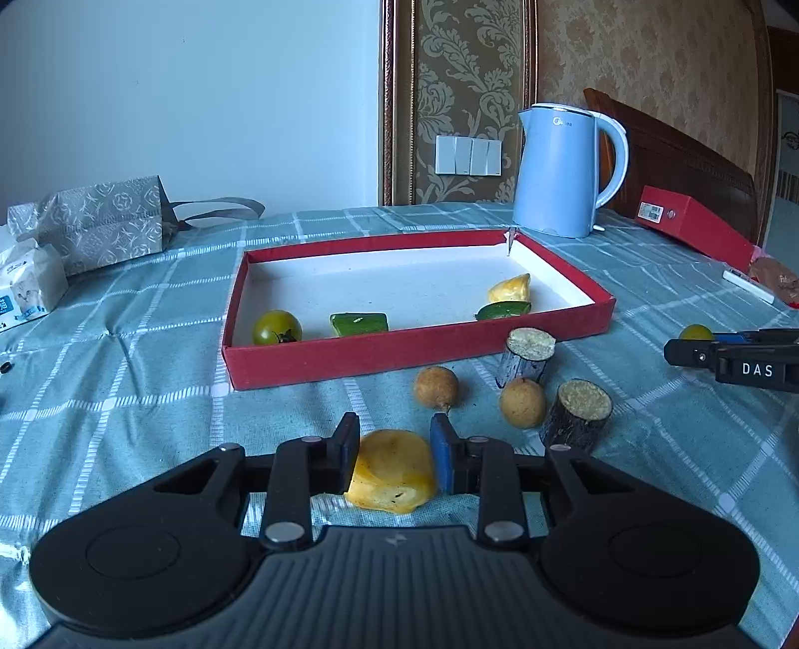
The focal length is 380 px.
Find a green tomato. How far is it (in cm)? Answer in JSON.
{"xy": [275, 327], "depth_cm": 23.9}
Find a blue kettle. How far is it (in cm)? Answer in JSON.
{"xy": [559, 196], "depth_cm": 55.8}
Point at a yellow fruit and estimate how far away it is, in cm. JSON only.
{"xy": [392, 476], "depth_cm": 13.6}
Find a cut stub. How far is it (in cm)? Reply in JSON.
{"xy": [578, 415], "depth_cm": 17.0}
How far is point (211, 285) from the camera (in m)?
0.375
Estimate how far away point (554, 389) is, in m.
0.237
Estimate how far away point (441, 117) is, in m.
0.715
